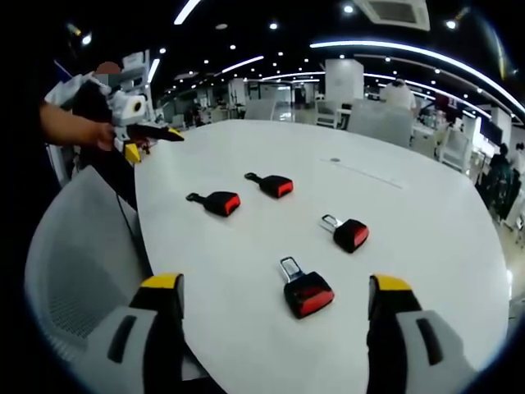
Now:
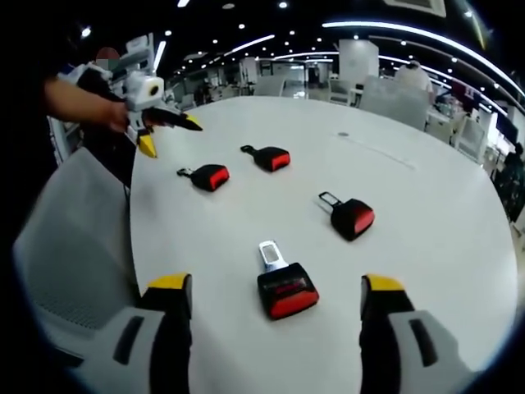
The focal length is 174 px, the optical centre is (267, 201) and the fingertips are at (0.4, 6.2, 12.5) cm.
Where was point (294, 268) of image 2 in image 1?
[312, 275]
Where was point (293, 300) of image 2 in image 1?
[314, 300]
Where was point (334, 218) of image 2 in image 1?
[336, 236]
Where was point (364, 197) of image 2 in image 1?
[359, 216]
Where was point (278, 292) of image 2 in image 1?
[303, 295]
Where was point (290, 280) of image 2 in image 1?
[311, 285]
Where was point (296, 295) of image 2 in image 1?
[316, 296]
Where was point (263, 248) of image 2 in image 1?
[283, 263]
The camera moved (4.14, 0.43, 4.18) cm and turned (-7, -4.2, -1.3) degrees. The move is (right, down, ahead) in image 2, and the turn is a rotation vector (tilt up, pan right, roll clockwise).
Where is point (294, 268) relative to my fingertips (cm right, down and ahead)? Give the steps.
Same point in image 1: (312, 275)
Lens distortion: too large to triangulate
Depth ~ 15.6 cm
Right of the camera ~ 2.6 cm
Down from the camera ~ 6.3 cm
From the fingertips = (right, down, depth) - fingertips = (2.6, 6.3, 15.6) - (0.4, 6.2, 12.5) = (2.2, 0.1, 3.1) cm
Between the fingers? no
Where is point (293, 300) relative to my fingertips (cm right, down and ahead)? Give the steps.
Same point in image 1: (314, 300)
Lens distortion: too large to triangulate
Depth ~ 13.3 cm
Right of the camera ~ 2.2 cm
Down from the camera ~ 8.6 cm
From the fingertips = (right, down, depth) - fingertips = (2.2, 8.6, 13.3) - (0.4, 6.2, 12.5) = (1.8, 2.4, 0.8) cm
Between the fingers? no
